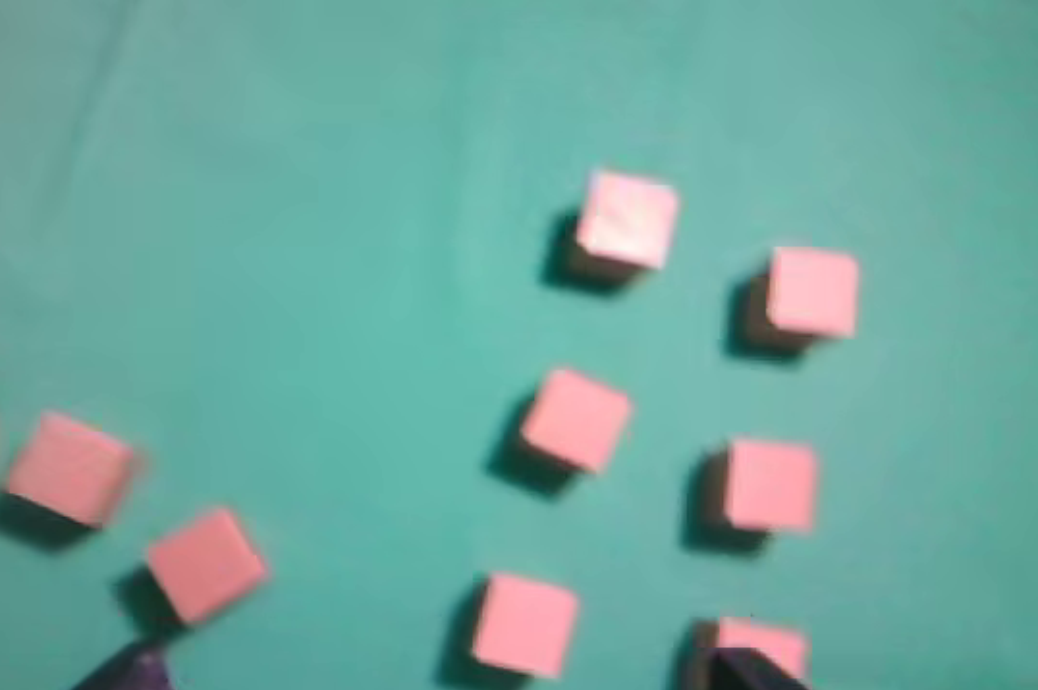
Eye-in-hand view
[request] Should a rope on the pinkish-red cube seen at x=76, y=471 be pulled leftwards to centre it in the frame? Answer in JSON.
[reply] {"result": "no"}
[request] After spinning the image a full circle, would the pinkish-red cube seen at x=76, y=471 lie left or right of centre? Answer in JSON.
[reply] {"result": "left"}
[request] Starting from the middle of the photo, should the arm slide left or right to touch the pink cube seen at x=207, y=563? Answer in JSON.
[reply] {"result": "left"}
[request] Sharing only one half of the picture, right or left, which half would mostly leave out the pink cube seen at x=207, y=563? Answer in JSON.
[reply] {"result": "right"}
